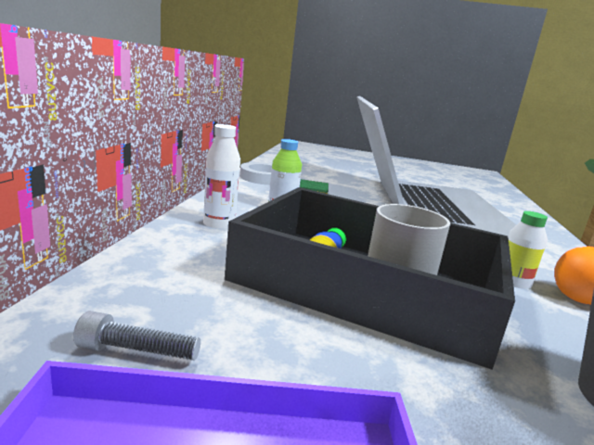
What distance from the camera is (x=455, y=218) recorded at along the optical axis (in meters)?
0.824

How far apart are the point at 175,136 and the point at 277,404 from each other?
90.9 centimetres

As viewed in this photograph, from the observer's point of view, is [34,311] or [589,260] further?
[589,260]

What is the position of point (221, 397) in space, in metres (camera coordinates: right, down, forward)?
(-0.055, 0.128, 0.314)

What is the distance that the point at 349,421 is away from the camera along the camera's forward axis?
1.058ft

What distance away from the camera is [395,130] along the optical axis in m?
1.469

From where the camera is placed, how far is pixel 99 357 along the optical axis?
36.0 centimetres

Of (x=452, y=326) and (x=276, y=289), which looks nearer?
(x=452, y=326)

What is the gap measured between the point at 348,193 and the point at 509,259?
1.638 ft

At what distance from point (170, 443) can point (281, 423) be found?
0.078 meters

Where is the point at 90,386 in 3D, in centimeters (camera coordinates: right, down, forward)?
(-14.9, 11.8, 30.9)

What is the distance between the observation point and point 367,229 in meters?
0.625

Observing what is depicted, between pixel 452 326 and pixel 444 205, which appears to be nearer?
pixel 452 326

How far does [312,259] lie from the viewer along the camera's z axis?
0.455 metres

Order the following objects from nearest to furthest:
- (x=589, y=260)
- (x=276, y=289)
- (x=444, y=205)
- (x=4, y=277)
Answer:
(x=276, y=289) → (x=589, y=260) → (x=4, y=277) → (x=444, y=205)

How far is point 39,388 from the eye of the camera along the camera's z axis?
0.956 ft

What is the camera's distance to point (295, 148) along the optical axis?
74.6 centimetres

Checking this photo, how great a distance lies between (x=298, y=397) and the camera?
31.5cm

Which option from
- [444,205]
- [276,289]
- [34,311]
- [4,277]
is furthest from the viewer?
[444,205]

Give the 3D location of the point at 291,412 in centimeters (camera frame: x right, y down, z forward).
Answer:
(-0.4, 14.1, 31.9)

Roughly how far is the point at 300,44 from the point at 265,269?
1.159 meters

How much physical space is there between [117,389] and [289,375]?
5.34 inches

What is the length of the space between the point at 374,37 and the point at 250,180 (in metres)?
0.766
